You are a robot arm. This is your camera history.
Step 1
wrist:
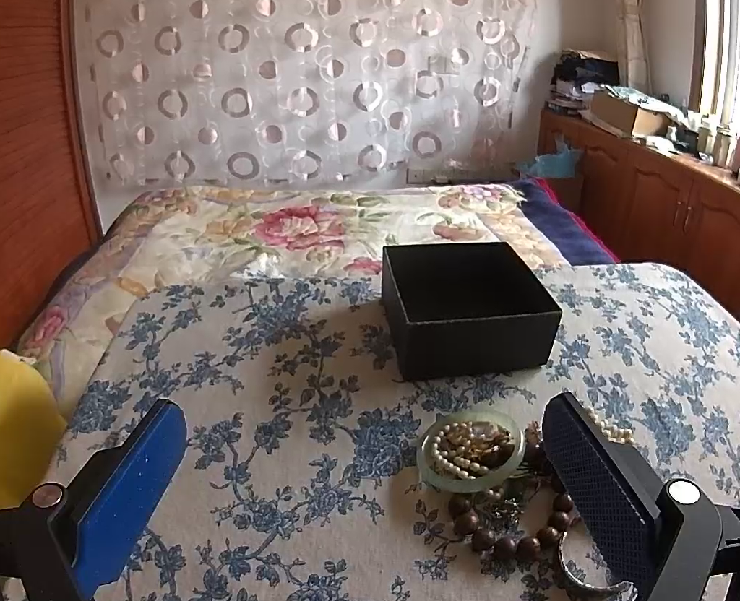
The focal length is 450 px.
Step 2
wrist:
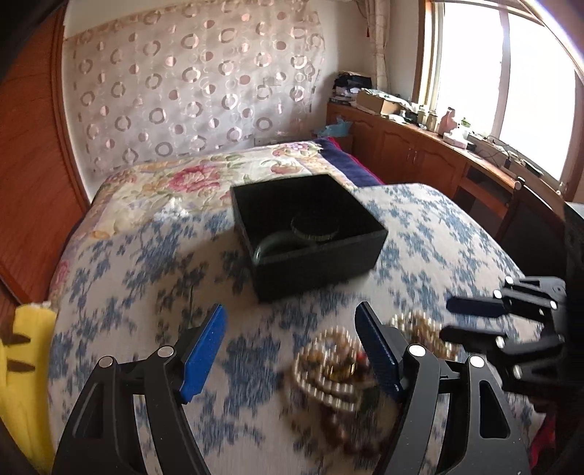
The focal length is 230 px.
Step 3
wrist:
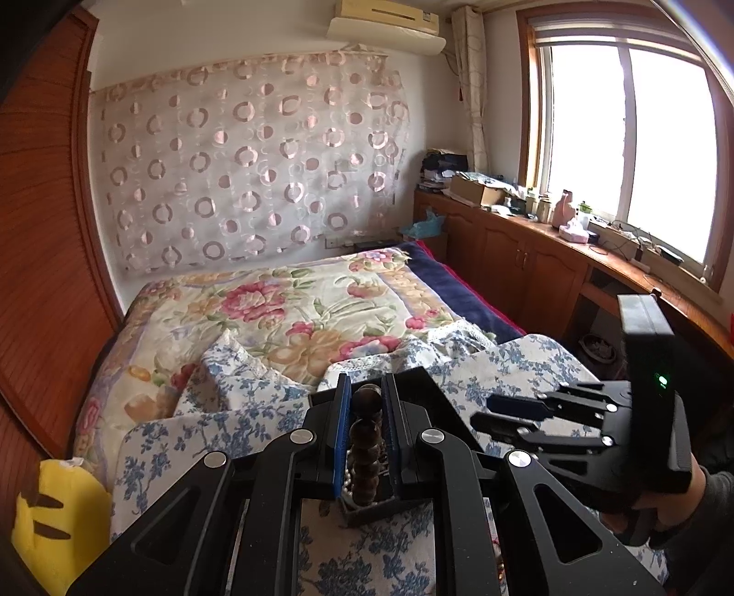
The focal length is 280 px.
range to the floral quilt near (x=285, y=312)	99.6 cm
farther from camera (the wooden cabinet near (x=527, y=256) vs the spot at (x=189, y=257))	The spot at (x=189, y=257)
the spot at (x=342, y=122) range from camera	163.8 cm
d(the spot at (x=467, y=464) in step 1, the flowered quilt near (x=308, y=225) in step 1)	110.7 cm
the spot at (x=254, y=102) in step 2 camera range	166.2 cm
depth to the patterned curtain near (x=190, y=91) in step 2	137.3 cm
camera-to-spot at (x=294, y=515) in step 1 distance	24.4 cm
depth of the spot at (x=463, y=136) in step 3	184.5 cm
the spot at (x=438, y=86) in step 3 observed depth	168.6 cm
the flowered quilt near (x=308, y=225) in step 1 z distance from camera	129.3 cm
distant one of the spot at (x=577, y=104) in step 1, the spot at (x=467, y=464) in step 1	The spot at (x=577, y=104) in step 1
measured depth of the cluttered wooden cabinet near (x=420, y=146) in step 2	117.8 cm
